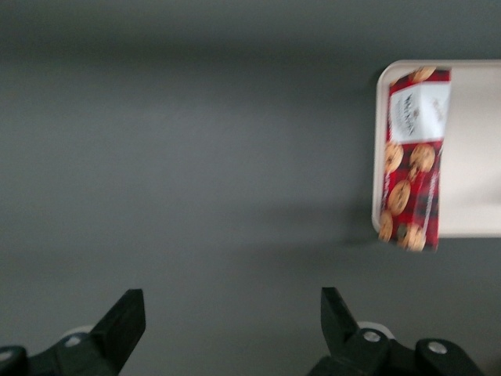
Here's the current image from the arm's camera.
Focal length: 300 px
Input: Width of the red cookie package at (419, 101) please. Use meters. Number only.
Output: 0.079
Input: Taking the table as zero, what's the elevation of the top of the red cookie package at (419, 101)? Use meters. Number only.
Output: 0.084
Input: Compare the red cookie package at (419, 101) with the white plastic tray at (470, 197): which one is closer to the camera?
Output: red cookie package
